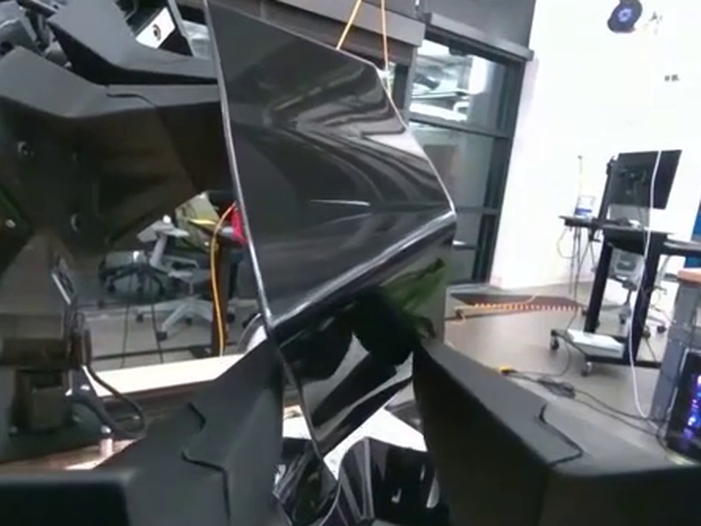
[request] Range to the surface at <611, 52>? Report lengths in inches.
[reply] That's 197.7 inches.
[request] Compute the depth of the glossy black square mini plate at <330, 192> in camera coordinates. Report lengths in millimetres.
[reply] Close to 105 millimetres.
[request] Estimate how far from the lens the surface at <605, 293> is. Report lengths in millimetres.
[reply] About 4038 millimetres.
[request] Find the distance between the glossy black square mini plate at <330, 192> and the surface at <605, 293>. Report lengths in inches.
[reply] Looks like 172.7 inches.
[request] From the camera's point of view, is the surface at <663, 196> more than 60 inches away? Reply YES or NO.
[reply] YES
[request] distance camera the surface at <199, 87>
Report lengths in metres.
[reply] Somewhere near 0.135 metres.
